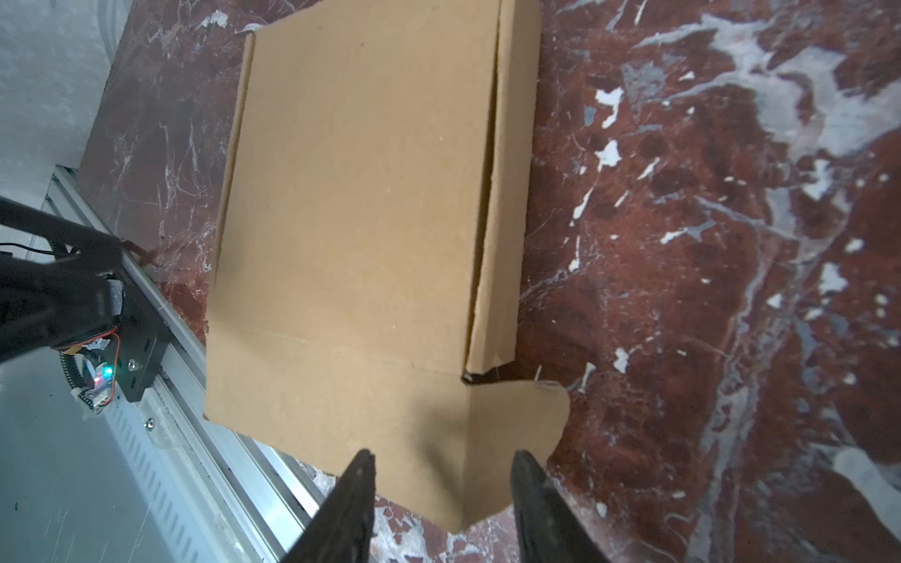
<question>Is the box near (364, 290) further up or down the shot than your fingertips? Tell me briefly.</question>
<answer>In the shot, the box near (364, 290) appears further up.</answer>
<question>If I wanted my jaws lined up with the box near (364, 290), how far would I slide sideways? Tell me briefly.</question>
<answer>Roughly 2.8 centimetres left for the box near (364, 290).</answer>
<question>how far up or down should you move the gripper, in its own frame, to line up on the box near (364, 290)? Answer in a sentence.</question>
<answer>Go 2.9 centimetres up.</answer>
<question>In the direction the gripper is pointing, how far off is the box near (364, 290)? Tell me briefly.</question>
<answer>Something like 5.0 centimetres.</answer>
